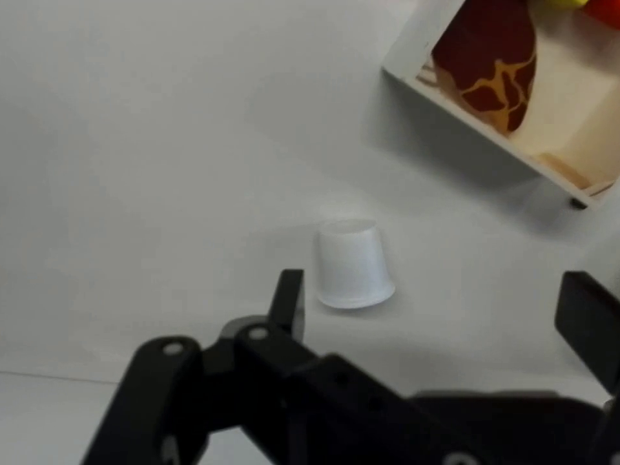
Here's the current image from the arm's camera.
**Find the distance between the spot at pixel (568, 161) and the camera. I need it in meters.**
0.276

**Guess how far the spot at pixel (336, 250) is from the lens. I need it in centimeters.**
31.2

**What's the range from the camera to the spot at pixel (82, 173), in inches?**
11.5

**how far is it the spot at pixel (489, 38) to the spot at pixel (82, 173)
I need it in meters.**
0.247

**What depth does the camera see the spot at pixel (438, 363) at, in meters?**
0.359

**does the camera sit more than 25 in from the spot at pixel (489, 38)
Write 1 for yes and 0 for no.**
0

